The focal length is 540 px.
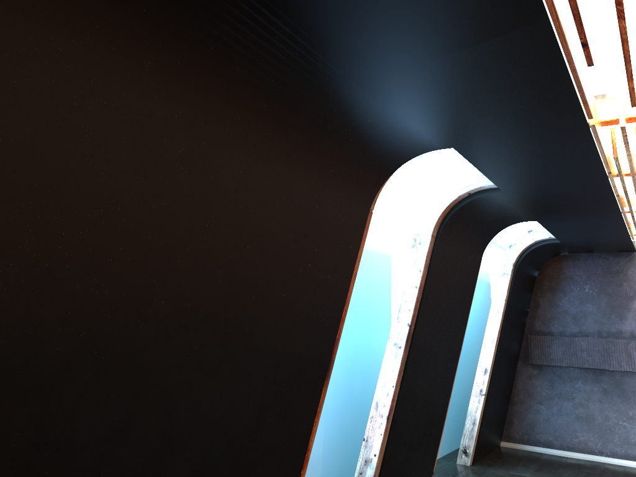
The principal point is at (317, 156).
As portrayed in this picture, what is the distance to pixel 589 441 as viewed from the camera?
820 centimetres

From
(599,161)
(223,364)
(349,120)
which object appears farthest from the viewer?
(599,161)

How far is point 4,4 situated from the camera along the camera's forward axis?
177 cm

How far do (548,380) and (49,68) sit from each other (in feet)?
29.7

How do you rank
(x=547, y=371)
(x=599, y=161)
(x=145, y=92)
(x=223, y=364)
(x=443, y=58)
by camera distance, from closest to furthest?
(x=145, y=92) < (x=443, y=58) < (x=223, y=364) < (x=599, y=161) < (x=547, y=371)

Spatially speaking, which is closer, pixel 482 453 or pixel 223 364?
pixel 223 364

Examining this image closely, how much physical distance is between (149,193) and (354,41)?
3.72 feet

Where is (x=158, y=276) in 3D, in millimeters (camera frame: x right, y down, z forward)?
(-730, 547, 2497)

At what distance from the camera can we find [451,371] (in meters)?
6.16

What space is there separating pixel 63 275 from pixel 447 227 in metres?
3.94

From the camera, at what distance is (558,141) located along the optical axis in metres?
3.60

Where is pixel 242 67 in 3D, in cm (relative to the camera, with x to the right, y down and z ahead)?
(-35, -42, 254)

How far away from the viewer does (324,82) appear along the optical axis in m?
2.84

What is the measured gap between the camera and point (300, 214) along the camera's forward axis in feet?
10.9

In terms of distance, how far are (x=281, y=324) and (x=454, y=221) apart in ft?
8.55

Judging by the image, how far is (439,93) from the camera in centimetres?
296

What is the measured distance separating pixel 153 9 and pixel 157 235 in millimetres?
995

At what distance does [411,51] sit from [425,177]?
169 inches

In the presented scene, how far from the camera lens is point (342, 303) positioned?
3.92m

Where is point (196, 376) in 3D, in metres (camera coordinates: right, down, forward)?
(-0.62, 1.12, 2.79)

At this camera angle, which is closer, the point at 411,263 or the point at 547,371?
the point at 411,263

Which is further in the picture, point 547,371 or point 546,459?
point 547,371

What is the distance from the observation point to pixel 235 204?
9.35 ft
